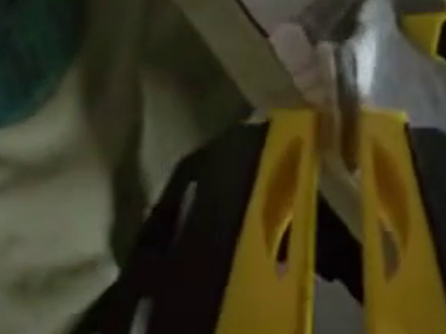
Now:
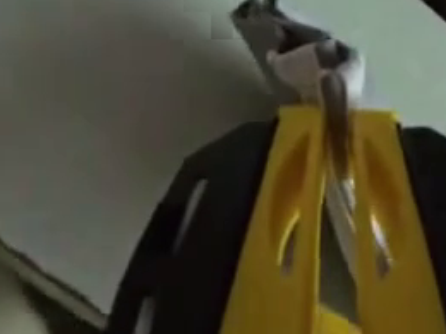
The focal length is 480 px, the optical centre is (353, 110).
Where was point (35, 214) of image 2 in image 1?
[279, 8]
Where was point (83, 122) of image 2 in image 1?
out of view
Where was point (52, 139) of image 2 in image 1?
out of view
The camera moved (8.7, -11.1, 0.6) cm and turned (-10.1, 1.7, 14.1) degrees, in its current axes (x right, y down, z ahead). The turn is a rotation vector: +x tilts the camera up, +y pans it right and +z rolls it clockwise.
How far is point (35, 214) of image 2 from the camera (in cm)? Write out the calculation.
In image 1: (279, 8)
Lens distortion: too large to triangulate
Depth by eye ~ 17.7 cm
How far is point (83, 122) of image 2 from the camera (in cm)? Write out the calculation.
In image 1: out of view, so can't triangulate
Depth by eye ~ 21.4 cm
